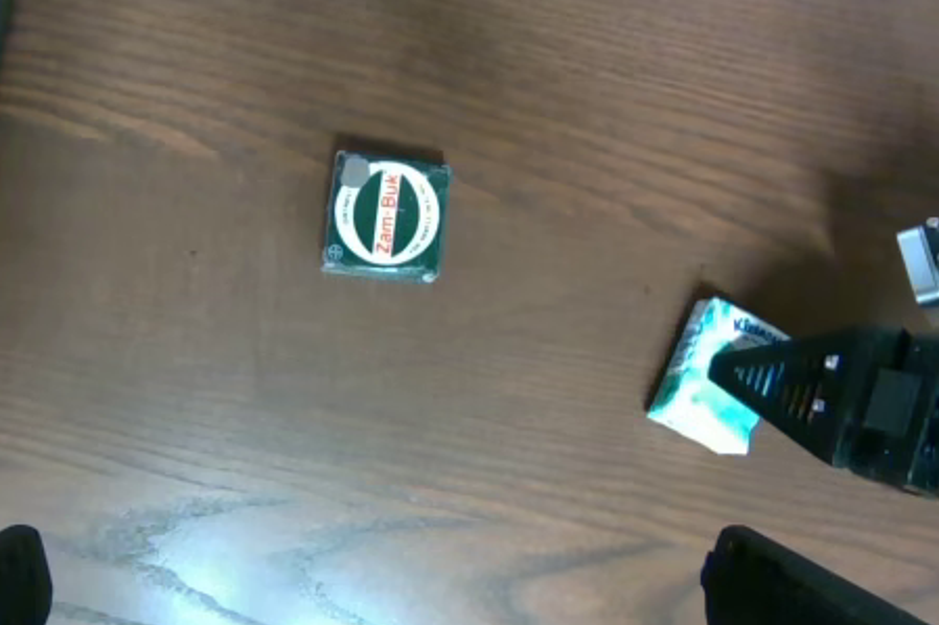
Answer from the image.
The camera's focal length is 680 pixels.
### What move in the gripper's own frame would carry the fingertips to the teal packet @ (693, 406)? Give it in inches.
right: 7.0 in, down: 5.1 in, forward: 9.7 in

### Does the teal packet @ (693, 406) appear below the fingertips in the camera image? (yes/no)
no

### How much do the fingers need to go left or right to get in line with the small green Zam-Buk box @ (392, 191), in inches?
right: 0.4 in

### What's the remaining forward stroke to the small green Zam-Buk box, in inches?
11.3 in

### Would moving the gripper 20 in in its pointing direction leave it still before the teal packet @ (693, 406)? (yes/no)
no

